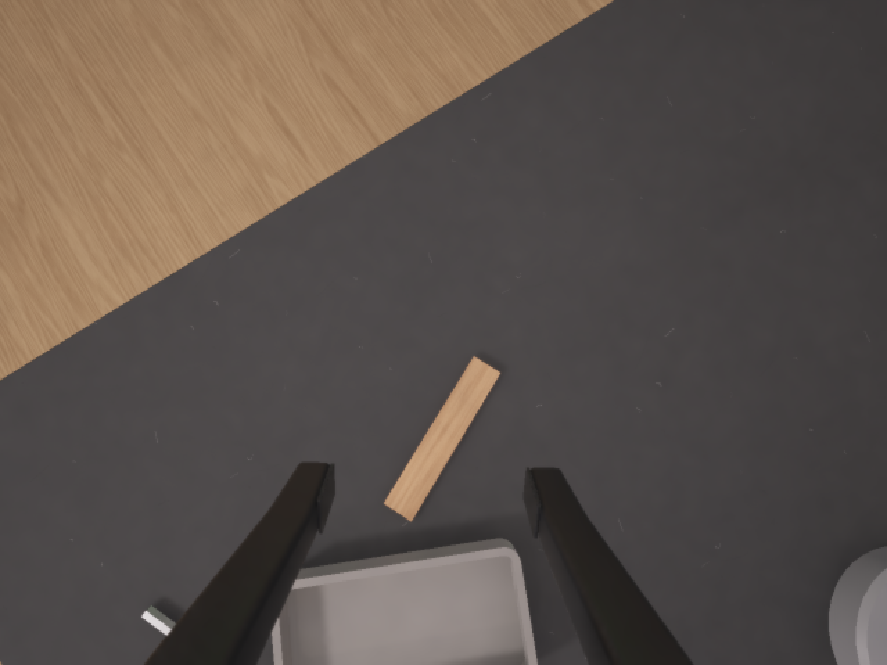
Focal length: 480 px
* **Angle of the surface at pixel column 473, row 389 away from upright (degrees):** 90
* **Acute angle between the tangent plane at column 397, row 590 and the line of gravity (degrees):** 90
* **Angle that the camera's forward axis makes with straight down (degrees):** 10
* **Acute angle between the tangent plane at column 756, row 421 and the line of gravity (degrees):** 90
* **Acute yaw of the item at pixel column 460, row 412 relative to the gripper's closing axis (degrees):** 60
